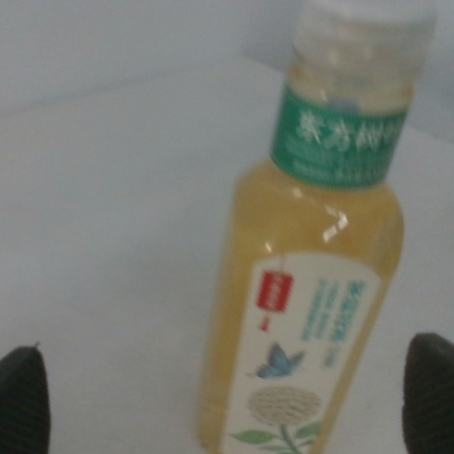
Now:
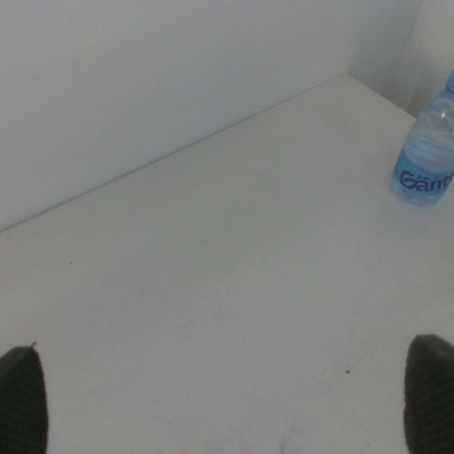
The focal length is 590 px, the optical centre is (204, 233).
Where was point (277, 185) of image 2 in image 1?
[150, 148]
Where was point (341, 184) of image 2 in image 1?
[238, 147]
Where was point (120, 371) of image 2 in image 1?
out of view
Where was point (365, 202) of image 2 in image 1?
hidden
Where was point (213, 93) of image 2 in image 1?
[56, 18]
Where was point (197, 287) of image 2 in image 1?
[7, 262]
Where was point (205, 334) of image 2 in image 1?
[5, 325]
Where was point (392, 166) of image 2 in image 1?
hidden
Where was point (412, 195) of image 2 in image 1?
hidden
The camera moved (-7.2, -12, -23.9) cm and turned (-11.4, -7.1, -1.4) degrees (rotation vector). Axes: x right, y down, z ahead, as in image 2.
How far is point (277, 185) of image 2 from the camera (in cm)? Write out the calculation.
Same point in image 1: (150, 148)
Lens distortion: small
With the camera's turn undone = (150, 148) rotated by (11.4, 7.1, 1.4) degrees = (226, 23)
Disparity in y = 23 − 185 = -162 px
Pixels from centre = 23 − 233 = -210 px
Depth = (focal length × move down − pixels from centre × move ahead) ÷ disparity = (590 × (-12) − (-210) × (-23.9)) ÷ (-162) = (-7080 − 5019) ÷ (-162) = -12099 ÷ (-162) = 74.7 cm
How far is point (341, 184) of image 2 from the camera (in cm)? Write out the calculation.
Same point in image 1: (238, 147)
Lens distortion: small
With the camera's turn undone = (238, 147) rotated by (11.4, 7.1, 1.4) degrees = (320, 21)
Disparity in y = 21 − 184 = -163 px
Pixels from centre = 21 − 233 = -212 px
Depth = (focal length × move down − pixels from centre × move ahead) ÷ disparity = (590 × (-12) − (-212) × (-23.9)) ÷ (-163) = (-7080 − 5066.8) ÷ (-163) = -12146.8 ÷ (-163) = 74.5 cm
